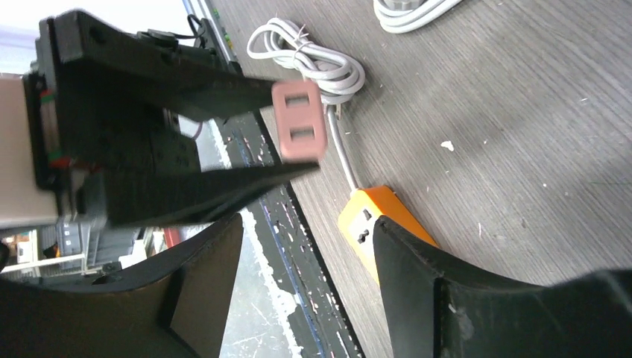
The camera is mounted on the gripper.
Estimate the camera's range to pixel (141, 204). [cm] 12.8cm.
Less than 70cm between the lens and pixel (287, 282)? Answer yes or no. Yes.
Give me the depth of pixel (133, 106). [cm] 16.0cm.
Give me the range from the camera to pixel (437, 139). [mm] 246mm.
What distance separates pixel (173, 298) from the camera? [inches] 3.0in.
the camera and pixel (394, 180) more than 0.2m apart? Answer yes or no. Yes.
